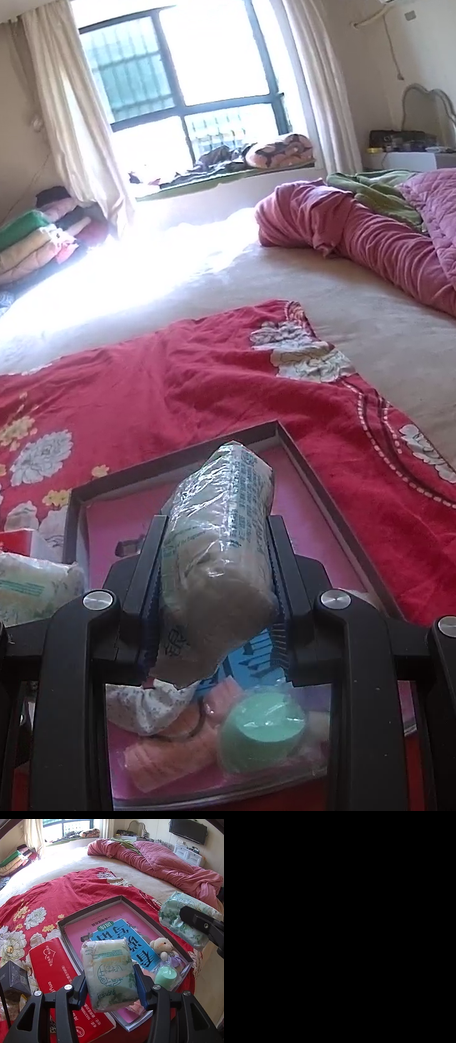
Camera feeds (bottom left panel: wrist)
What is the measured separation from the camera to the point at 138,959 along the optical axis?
0.238 meters

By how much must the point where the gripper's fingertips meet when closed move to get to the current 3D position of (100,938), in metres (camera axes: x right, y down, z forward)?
(-0.030, -0.026, 0.142)

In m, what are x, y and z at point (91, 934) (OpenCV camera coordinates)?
(-0.056, 0.008, 0.277)

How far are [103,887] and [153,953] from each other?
31.1cm

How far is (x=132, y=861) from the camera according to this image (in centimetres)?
64.7

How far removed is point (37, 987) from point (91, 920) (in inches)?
9.27

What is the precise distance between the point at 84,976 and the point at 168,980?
0.154 metres

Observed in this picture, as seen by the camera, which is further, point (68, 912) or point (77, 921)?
point (68, 912)

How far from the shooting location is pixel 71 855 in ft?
3.142

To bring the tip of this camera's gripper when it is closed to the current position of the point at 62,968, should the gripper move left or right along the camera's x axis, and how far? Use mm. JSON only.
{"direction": "left", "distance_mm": 76}

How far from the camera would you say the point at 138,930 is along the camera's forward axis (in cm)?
29.3

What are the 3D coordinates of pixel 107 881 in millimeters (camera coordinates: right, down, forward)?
(-21, -235, 465)

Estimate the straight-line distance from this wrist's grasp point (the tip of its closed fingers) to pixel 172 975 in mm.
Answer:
126

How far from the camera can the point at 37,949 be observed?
0.151m

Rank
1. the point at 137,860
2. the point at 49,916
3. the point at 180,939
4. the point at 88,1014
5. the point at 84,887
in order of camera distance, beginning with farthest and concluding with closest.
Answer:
the point at 137,860 > the point at 84,887 > the point at 49,916 > the point at 180,939 > the point at 88,1014

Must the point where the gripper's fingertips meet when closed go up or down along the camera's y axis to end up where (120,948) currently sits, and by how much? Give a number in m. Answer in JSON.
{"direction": "up", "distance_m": 0.026}

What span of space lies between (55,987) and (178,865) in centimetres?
88.0

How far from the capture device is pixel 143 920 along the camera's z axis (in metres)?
0.312

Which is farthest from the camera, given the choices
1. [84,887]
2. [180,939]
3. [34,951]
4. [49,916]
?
[84,887]

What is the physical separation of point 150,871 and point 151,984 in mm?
689

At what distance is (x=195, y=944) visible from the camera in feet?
0.285

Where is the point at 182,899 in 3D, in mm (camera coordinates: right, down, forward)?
(86, -40, 105)

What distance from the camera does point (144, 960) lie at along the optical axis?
0.237m

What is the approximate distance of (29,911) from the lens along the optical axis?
34.3 cm

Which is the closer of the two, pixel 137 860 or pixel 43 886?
pixel 43 886

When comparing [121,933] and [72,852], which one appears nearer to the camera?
[121,933]

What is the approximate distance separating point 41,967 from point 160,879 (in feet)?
2.356
